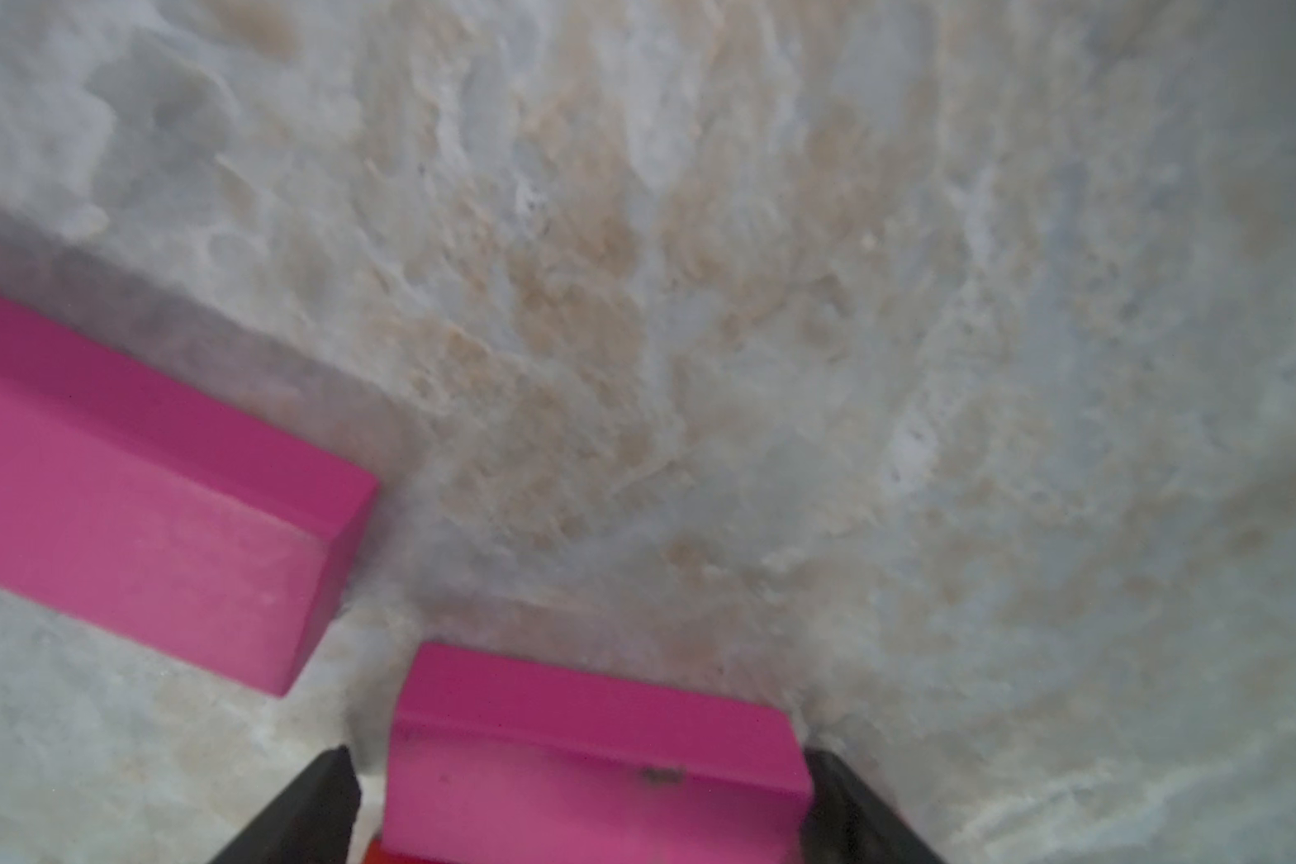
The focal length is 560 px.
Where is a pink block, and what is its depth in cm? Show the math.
Position in the image: (22, 457)
Edge pixels: (20, 593), (115, 352)
Size in pixels = √((115 - 20)² + (593 - 352)²) = 259 px
Actual size ≈ 3.2 cm
Distance = focal length · actual size / size in pixels = 560 · 3.2 / 259 = 6.9 cm
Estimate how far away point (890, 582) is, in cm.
8.6
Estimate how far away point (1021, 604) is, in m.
0.087
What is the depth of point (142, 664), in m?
0.096
